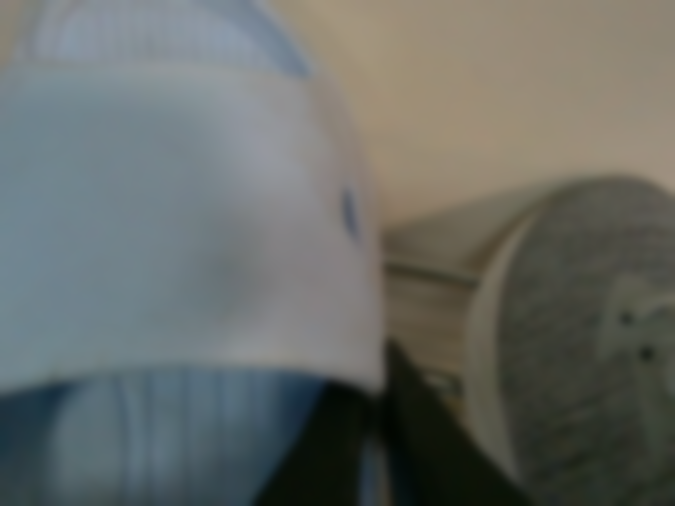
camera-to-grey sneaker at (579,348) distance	146 millimetres
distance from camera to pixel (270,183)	77 millimetres
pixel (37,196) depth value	69 millimetres
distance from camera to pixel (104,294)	62 millimetres
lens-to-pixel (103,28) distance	104 millimetres
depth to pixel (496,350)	165 millimetres
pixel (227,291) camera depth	66 millimetres
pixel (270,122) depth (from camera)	84 millimetres
